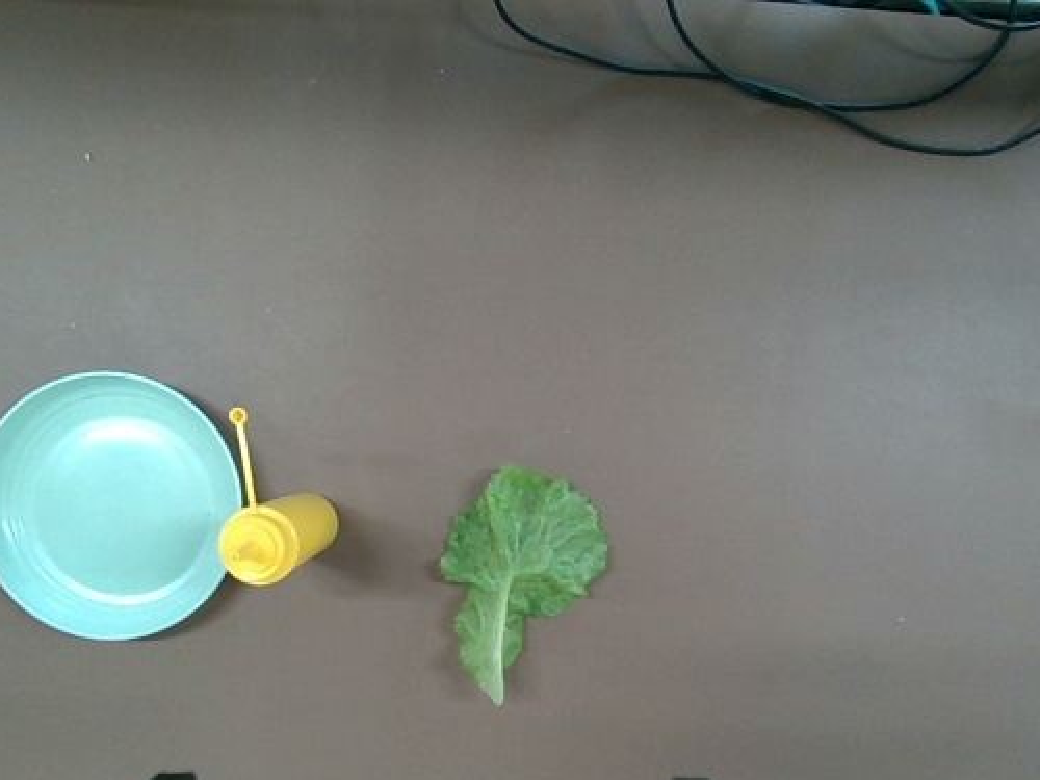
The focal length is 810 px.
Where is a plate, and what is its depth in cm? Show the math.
Position in the image: (105, 479)
Edge pixels: (106, 373), (106, 639)
Apparent span = 639 - 373 = 266 px
Actual span ≈ 19.7 cm
Distance from the camera = focal length * actual span / apparent span = 810 * 19.7 / 266 = 60.0 cm
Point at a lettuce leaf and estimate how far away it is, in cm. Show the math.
Position in the image: (525, 550)
Edge pixels: (458, 637), (572, 489)
Apparent span = sqrt((572 - 458)^2 + (637 - 489)^2) = 187 px
Actual span ≈ 14.1 cm
Distance from the camera = focal length * actual span / apparent span = 810 * 14.1 / 187 = 61.1 cm
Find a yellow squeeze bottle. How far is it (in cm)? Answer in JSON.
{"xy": [267, 539], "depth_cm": 46.4}
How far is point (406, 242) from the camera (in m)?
0.60
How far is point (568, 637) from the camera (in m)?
0.62
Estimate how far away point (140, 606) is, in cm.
60.5
